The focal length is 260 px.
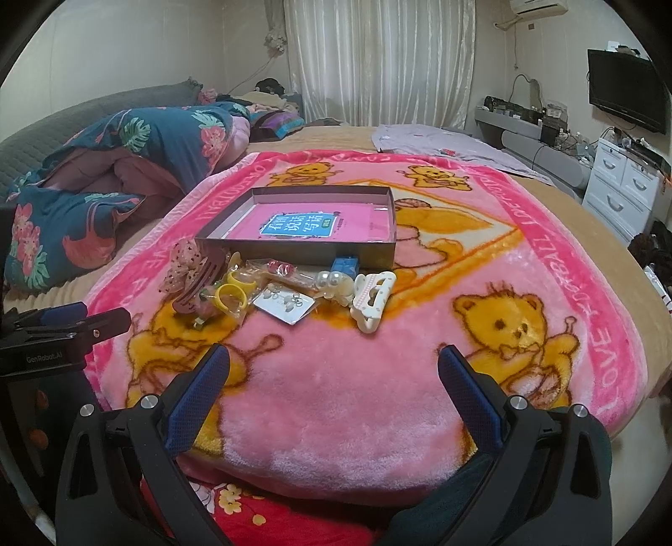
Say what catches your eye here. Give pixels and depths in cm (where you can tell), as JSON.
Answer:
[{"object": "earring card", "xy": [286, 305], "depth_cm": 26.7}, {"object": "TV", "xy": [626, 88]}, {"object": "dotted bow", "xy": [183, 265], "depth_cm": 32.4}, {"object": "lilac cloth", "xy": [441, 147], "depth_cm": 93.7}, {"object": "shallow grey box", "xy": [294, 252], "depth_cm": 33.8}, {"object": "folded dark floral quilt", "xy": [126, 168], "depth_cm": 50.2}]

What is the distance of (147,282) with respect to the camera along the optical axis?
0.337 m

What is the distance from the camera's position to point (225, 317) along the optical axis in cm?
27.3

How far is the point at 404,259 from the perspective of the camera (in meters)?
0.360

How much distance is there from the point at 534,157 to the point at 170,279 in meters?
2.336

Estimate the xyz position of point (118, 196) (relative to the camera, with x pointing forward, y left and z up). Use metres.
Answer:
(0.460, 0.547, 0.202)

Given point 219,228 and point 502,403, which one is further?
point 219,228

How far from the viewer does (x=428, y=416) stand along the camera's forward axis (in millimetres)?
189

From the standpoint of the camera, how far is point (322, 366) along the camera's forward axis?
22.5cm

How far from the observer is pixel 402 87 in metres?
2.155

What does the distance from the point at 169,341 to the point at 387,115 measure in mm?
2914

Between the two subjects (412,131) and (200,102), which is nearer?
(412,131)

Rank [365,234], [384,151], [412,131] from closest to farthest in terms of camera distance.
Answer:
[365,234] → [384,151] → [412,131]

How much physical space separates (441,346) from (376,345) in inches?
2.60

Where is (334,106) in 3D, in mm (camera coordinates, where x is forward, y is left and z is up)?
(2398, -12, 1857)

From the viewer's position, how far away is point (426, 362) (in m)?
0.222

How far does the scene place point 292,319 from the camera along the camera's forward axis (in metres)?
0.258

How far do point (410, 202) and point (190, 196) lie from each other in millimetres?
542
